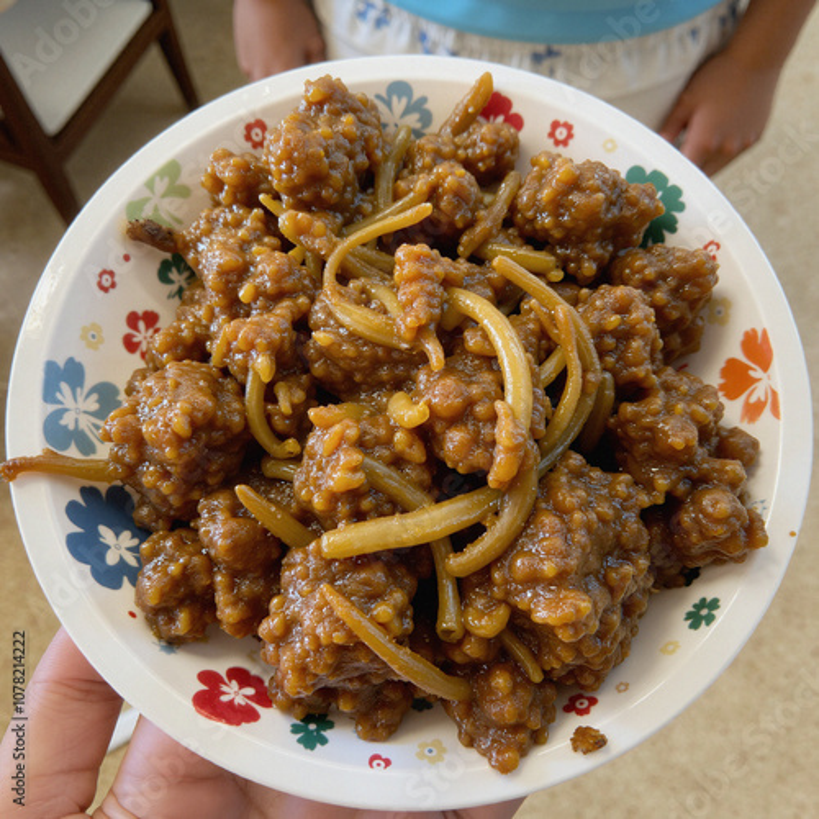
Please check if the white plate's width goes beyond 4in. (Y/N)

Y

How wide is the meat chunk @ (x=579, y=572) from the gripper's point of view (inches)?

1.7

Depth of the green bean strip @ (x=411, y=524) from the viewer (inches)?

11.7

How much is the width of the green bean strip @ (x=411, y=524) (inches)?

0.3

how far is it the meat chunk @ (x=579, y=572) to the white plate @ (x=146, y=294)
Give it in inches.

6.5

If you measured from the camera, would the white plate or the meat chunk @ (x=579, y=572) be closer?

meat chunk

